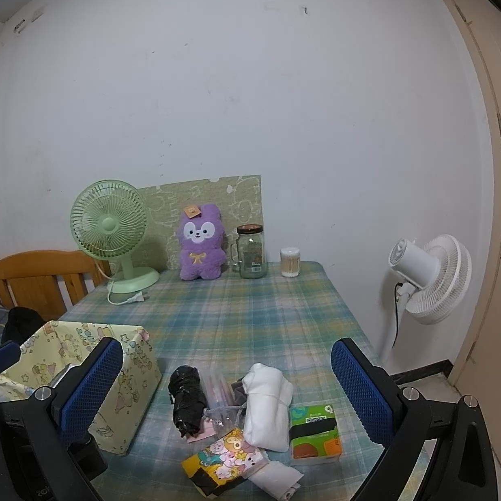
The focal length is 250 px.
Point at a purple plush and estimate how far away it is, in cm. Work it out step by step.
Position in the image: (201, 243)
Endpoints: (199, 205), (202, 278)
Apparent size = √((202 - 199)² + (278 - 205)²) = 73 px
Actual size ≈ 22.3 cm
Depth = focal length × actual size / apparent size = 250 × 22.3 / 73 = 76.4 cm
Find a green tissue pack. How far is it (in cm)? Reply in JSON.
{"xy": [315, 433], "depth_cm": 21.5}
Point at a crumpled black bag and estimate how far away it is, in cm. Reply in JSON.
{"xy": [187, 399], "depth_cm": 26.0}
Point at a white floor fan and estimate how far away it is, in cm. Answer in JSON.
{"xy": [430, 273], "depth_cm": 55.3}
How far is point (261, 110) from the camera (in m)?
0.64
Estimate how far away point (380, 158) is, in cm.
65.2
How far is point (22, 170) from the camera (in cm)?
74.7
